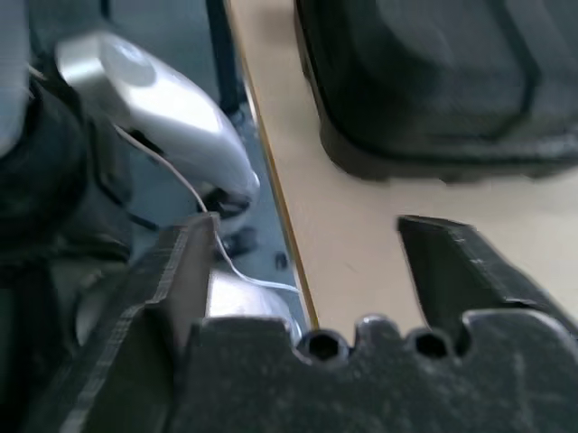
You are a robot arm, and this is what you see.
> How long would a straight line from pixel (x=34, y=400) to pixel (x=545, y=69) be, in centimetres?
Roughly 34.4 cm.
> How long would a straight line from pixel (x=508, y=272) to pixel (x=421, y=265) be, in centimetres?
Roughly 2.9 cm.
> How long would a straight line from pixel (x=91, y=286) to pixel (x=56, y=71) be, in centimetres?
Roughly 19.6 cm.
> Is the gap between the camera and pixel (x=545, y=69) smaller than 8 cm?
no
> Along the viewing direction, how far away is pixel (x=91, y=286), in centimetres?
About 26.4 cm.
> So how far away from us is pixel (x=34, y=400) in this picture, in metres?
Somewhere near 0.229 m.
